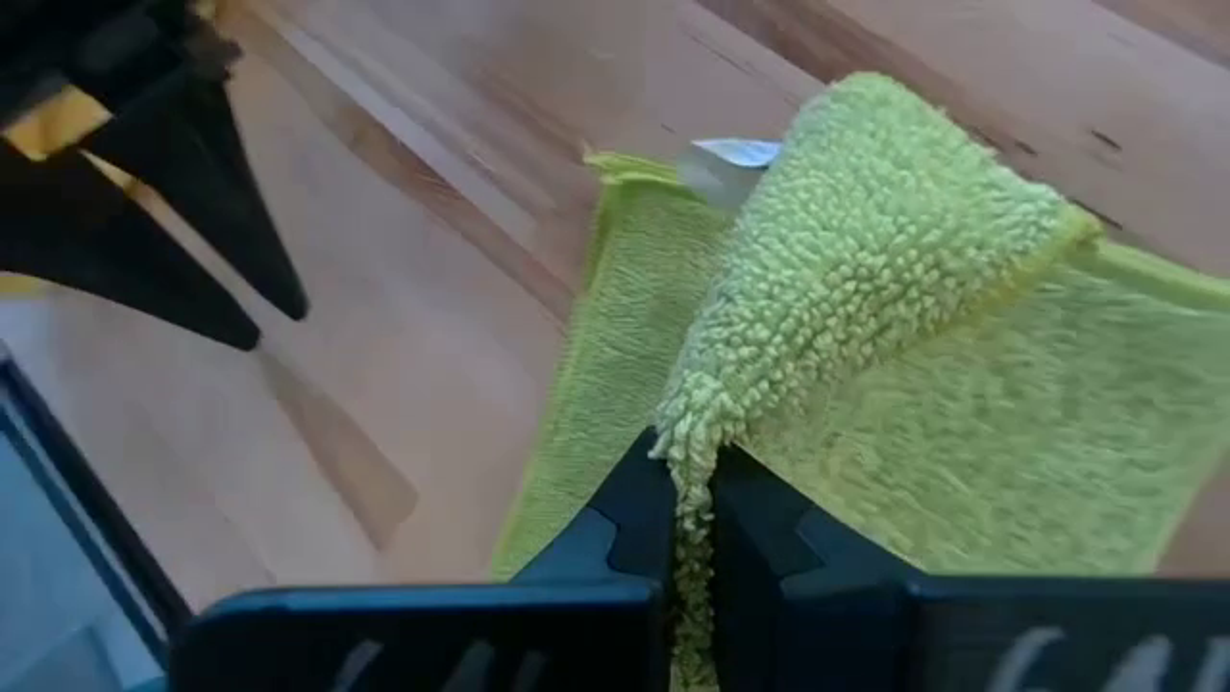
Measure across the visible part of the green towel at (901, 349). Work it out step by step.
Real span ≈ 16.8 cm
Edge pixels: (539, 445), (1189, 273)
Apparent span = √((1189 - 539)² + (445 - 273)²) = 672 px
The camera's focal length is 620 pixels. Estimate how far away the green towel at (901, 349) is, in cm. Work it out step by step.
Distance = focal length · real span / apparent span = 620 · 16.8 / 672 = 15.5 cm
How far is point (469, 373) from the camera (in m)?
0.209
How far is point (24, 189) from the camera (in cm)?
15.7
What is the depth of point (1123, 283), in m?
0.135
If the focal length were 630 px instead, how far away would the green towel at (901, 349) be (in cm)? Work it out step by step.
Distance = focal length · real span / apparent span = 630 · 16.8 / 672 = 15.8 cm
